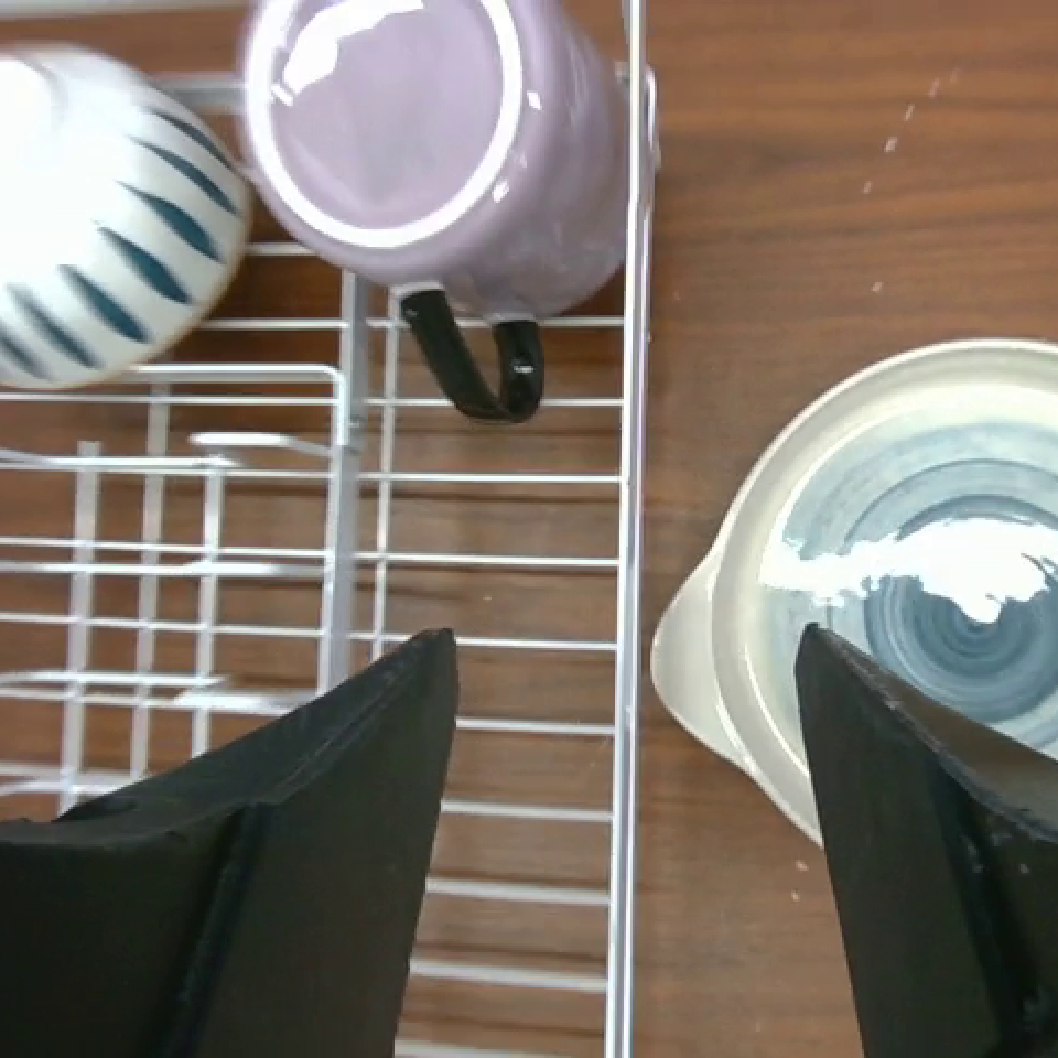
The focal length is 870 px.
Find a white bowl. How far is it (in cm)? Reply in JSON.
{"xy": [1008, 516], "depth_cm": 29.7}
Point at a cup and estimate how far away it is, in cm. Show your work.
Position in the image: (78, 208)
Edges: (79, 49), (79, 384)
Span in pixels = 384 - 49 = 335 px
Real span ~ 10.0 cm
Depth = focal length * real span / span in pixels = 870 * 10.0 / 335 = 26.0 cm
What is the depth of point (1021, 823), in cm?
6.7
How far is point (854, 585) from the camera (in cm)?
30.2
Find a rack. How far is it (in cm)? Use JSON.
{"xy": [258, 508], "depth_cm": 33.9}
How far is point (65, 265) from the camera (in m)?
0.24
